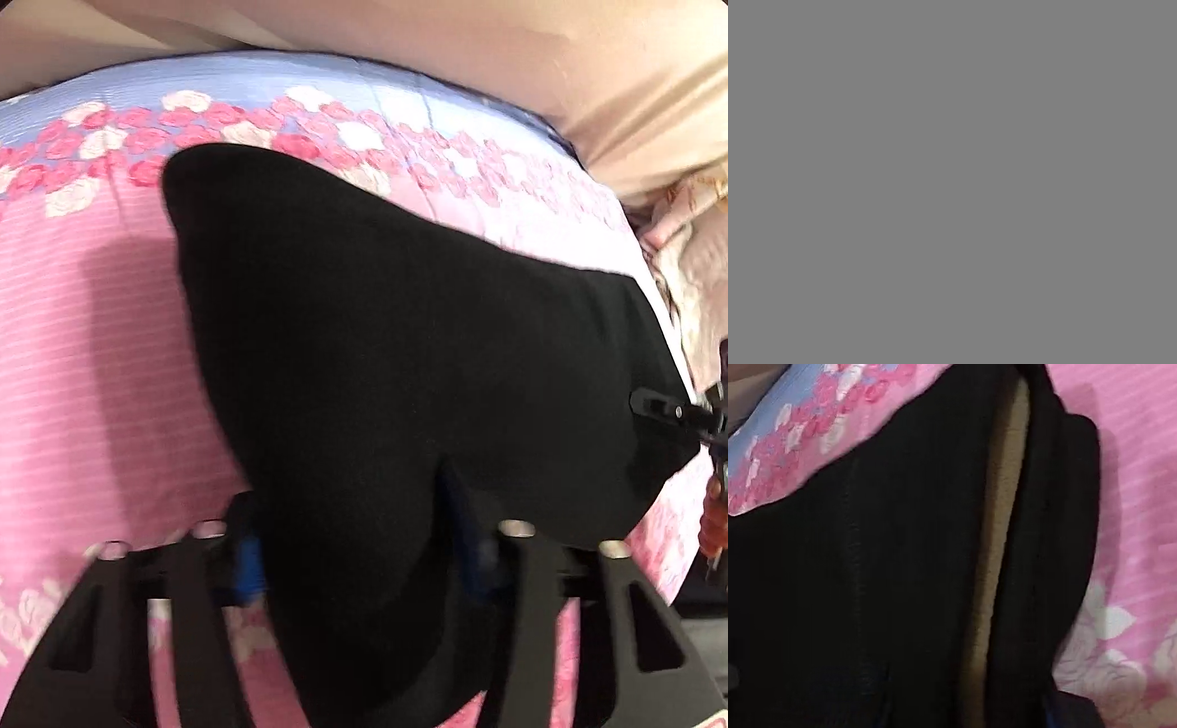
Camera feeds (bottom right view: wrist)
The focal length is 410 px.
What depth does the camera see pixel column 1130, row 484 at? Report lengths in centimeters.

13.6 cm.

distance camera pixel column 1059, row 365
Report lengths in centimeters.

I'd estimate 17.6 cm.

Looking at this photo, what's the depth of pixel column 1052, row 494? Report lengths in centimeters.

It's 12.6 cm away.

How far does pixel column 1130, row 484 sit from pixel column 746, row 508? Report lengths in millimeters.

roughly 407 mm

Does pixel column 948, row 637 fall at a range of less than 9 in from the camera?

yep

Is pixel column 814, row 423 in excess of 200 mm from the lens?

yep

